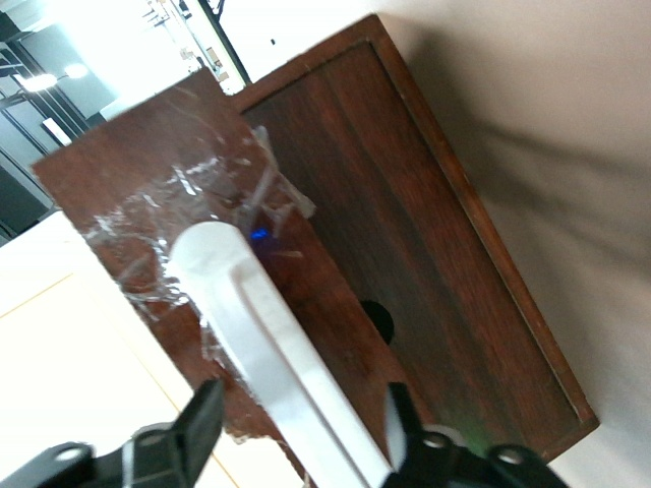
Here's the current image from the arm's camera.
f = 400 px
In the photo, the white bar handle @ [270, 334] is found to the left of the gripper.
